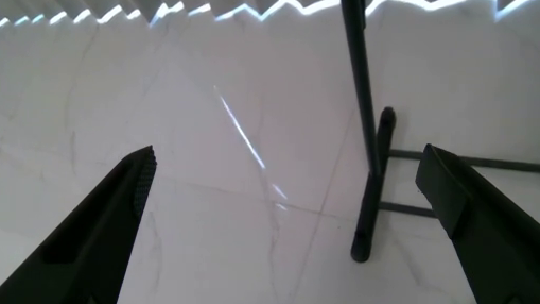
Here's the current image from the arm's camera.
The spot at (429, 21) — depth, in cm? Tell me briefly.
It's about 101.1 centimeters away.
how far away is the spot at (128, 128) from the camera in this shot
Answer in cm. Tell me briefly.
117.2 centimeters.
What's the camera depth reading for the spot at (303, 1), in cm? Tell me briefly.
Estimated at 117.5 centimeters.
At what distance from the camera does the spot at (51, 144) appear, in cm? Tell me briefly.
About 125.8 centimeters.
Camera distance of the spot at (493, 9), in cm? Tell me briefly.
I'd estimate 96.5 centimeters.
Is the spot at (227, 5) out past 80 centimeters from the camera? Yes or no?
yes
